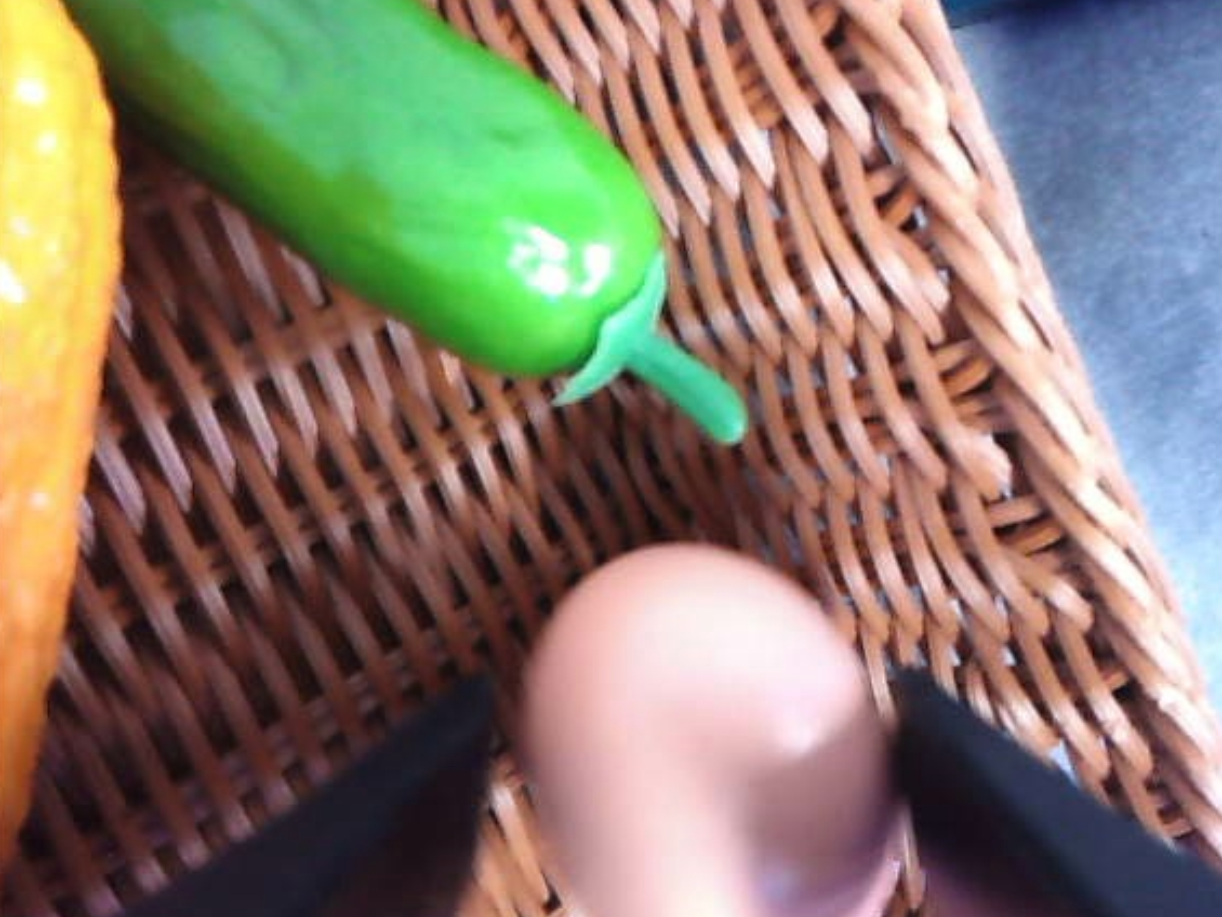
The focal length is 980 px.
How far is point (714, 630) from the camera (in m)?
0.10
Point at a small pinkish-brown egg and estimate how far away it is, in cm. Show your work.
Location: (706, 740)
Edge pixels: (526, 761), (885, 761)
Size in pixels = 885 - 526 = 359 px
True size ≈ 3.9 cm
Distance from the camera = focal length × true size / size in pixels = 980 × 3.9 / 359 = 10.6 cm
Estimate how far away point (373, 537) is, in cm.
13.0
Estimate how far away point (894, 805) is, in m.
0.11
